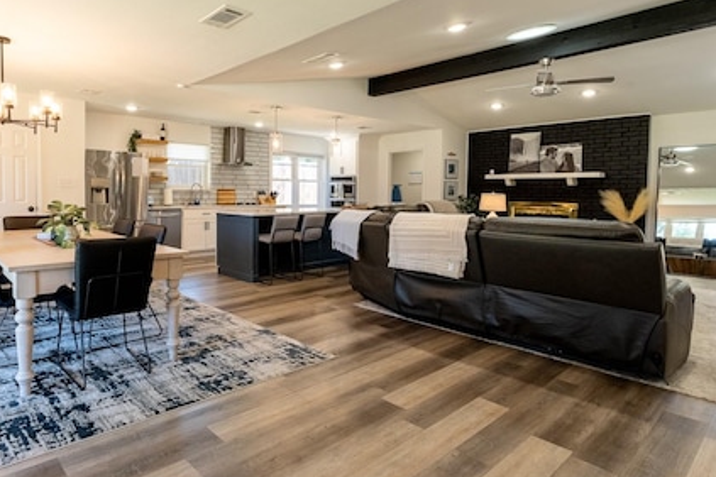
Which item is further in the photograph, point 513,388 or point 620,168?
point 620,168

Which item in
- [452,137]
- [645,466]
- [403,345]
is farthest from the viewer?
[452,137]

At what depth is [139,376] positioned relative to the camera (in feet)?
8.82

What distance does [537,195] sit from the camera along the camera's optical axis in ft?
29.2

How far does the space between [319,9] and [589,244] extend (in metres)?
2.41

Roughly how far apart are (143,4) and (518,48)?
14.8 feet

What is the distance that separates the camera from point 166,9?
270cm

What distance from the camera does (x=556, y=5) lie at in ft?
13.0

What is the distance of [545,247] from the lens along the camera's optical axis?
11.1ft

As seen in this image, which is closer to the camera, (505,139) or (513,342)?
(513,342)

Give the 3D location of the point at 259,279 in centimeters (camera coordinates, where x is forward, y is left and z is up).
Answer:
(564, 134, -53)

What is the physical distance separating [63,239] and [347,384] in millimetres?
2233

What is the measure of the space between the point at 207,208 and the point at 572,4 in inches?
235

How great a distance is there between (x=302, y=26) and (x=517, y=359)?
2.92m

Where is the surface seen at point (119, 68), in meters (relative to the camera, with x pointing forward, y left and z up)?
(3.94, 2.42, 1.71)

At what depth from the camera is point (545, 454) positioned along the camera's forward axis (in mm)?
2312

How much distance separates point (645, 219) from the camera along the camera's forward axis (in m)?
7.91

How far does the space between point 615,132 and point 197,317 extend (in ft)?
24.4

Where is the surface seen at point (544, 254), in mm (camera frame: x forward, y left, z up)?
(3406, -1272, -96)

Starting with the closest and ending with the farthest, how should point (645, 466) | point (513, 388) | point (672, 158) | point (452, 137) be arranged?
point (645, 466), point (513, 388), point (672, 158), point (452, 137)

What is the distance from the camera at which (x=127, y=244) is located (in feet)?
8.15

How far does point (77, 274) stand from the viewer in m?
2.32

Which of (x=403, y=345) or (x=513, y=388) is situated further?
(x=403, y=345)
